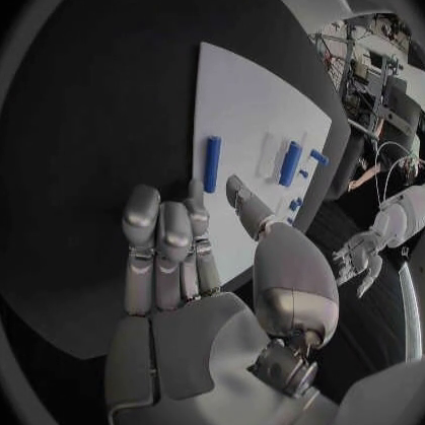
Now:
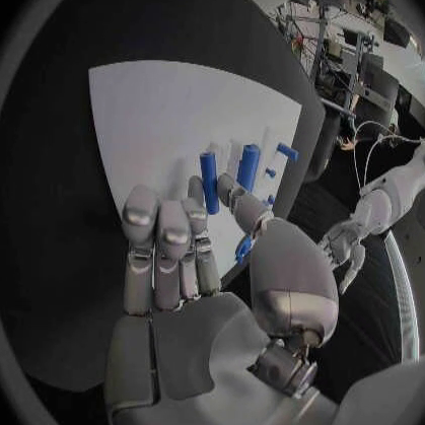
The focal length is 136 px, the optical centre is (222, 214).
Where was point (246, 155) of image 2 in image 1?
[293, 147]
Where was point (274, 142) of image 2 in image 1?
[309, 146]
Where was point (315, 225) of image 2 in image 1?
[332, 245]
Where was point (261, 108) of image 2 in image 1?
[303, 113]
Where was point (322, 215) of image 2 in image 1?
[339, 236]
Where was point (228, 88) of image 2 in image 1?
[284, 91]
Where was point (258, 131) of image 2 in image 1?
[299, 132]
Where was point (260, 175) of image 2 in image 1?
[296, 174]
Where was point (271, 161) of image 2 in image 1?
[305, 163]
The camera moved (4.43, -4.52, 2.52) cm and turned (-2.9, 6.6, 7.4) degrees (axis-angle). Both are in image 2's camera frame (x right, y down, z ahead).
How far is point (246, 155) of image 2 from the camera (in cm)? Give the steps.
Match in image 1: (293, 147)
Lens distortion: too large to triangulate
Depth ≈ 16.4 cm
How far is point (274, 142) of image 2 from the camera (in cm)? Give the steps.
Match in image 1: (309, 146)
Lens distortion: too large to triangulate
Depth ≈ 23.9 cm
